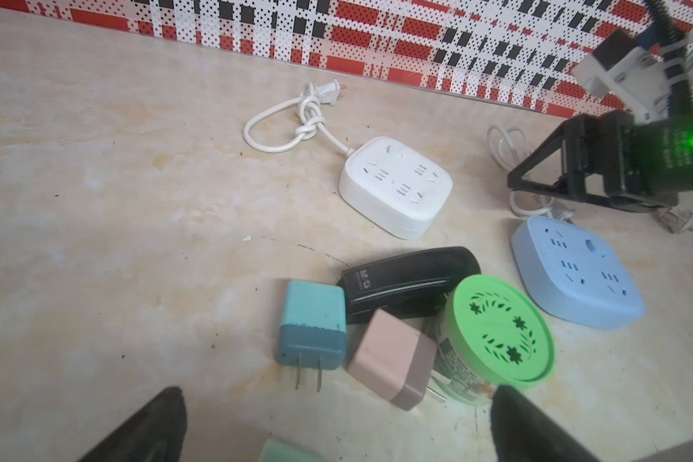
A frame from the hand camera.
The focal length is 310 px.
teleop check: sideways distance from claw to the pink adapter at [391, 359]? (Unit: centimeters)
Answer: Right by 3.5 centimetres
Report the distance the teal adapter at [313, 326] lies ahead of the fingertips along the gripper's heading. (Unit: centimeters)
Answer: 8.4 centimetres
how far is the pink adapter at [391, 359] in front of gripper along the direction its pointing
(Unit: centimeters)
Answer: 7.5 centimetres
can u tell if the teal adapter at [313, 326] is left or right of gripper
Answer: Left
